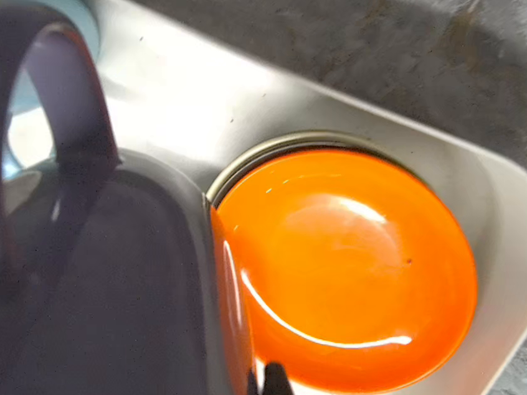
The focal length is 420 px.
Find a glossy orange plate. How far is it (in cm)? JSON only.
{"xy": [351, 247], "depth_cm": 24.5}
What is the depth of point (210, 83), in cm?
27.4
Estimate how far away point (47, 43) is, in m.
0.078
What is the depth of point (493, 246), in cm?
23.9
